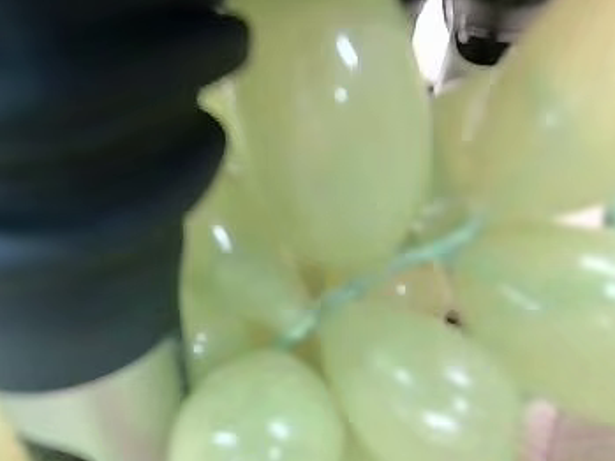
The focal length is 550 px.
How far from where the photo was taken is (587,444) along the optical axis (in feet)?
0.375

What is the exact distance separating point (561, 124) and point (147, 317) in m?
0.060

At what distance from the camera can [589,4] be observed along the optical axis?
77mm

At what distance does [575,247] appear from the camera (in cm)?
8.2

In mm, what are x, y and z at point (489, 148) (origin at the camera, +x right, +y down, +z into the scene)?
(28, -12, 88)

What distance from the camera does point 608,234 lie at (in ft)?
0.272

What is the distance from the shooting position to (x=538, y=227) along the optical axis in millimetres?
86

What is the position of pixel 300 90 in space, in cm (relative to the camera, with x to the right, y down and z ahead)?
(-0.1, -1.8, 7.6)

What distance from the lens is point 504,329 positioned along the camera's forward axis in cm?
8.6

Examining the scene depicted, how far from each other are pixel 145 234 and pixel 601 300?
0.204 feet

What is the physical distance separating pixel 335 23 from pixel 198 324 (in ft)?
0.158

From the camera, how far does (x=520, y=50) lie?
3.39 inches

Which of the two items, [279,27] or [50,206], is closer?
[50,206]

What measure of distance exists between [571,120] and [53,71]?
0.064 meters

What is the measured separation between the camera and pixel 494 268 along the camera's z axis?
8.7cm

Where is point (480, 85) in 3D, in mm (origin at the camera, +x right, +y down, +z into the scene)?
(30, -24, 100)

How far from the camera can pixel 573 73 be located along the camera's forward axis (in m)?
0.077

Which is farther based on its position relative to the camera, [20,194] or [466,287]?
[466,287]

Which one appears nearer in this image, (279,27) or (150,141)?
(150,141)

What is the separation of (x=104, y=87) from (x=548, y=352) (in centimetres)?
7.0
